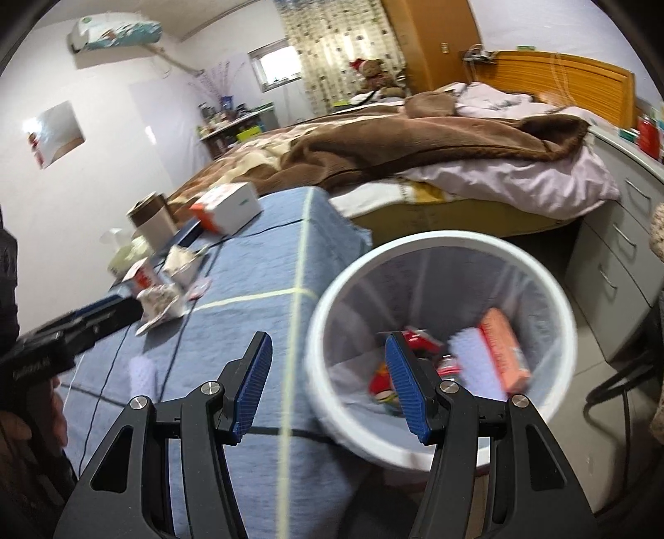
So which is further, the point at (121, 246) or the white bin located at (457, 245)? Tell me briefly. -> The point at (121, 246) sits farther back.
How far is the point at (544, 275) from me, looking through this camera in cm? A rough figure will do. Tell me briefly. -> It's roughly 18 cm from the lens.
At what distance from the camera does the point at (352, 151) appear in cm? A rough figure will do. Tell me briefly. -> The point at (352, 151) sits about 66 cm away.
